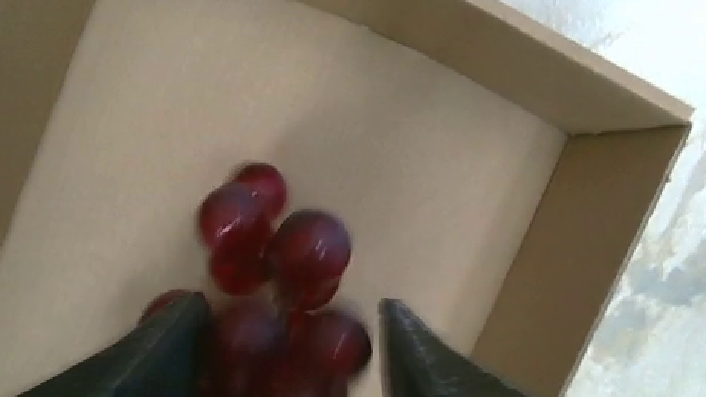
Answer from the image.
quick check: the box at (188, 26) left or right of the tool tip Left
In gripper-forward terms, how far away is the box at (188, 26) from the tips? Approx. 10.6 centimeters
